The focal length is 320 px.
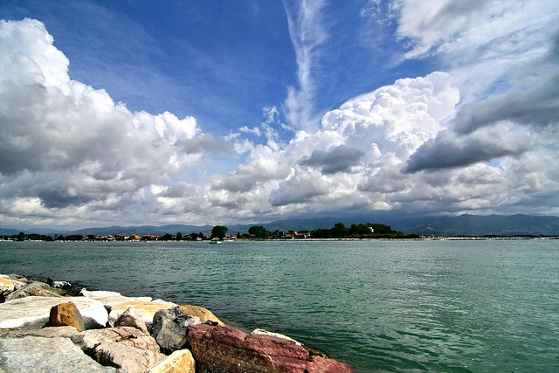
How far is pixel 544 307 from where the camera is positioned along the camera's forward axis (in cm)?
2219

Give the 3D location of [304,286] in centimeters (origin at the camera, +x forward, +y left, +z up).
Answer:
(3203, -247, -996)

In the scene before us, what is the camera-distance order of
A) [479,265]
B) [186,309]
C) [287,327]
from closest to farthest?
[186,309] < [287,327] < [479,265]

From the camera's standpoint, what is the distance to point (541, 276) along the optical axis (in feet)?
127

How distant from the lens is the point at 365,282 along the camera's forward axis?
3394 centimetres

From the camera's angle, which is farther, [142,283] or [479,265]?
[479,265]

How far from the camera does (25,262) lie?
70.2 metres

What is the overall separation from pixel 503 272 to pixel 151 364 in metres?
47.5

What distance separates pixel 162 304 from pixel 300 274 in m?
26.8

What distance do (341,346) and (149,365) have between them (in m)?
8.56

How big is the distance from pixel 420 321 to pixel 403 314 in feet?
5.23

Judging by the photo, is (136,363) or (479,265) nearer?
(136,363)

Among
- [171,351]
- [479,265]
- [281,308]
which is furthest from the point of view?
[479,265]

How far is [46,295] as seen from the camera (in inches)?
875

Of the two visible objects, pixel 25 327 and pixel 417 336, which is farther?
pixel 417 336

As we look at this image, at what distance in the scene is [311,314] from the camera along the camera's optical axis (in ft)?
68.0

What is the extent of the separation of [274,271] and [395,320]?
31.0 m

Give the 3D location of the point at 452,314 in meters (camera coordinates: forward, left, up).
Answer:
(19.95, -10.71, -7.93)

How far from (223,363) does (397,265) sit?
156ft

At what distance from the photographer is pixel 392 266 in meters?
51.2

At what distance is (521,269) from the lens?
46.6 metres

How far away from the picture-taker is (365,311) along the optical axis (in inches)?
831

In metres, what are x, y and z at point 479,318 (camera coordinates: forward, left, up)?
(19.19, -11.91, -7.84)
